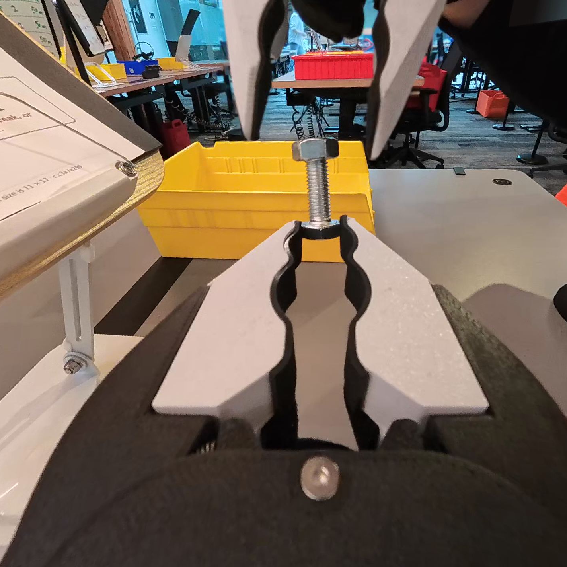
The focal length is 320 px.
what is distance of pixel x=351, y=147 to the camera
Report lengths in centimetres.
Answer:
It's roughly 49.6 cm from the lens.
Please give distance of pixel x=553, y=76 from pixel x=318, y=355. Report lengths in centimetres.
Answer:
Approximately 30.9 cm.
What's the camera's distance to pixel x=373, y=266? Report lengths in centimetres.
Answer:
About 9.9 cm from the camera.
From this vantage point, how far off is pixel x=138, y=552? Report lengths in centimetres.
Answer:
It's 4.8 cm away.
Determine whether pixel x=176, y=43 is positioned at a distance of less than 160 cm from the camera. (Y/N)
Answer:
N
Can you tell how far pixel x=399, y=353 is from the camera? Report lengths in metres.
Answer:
Depth: 0.073 m.
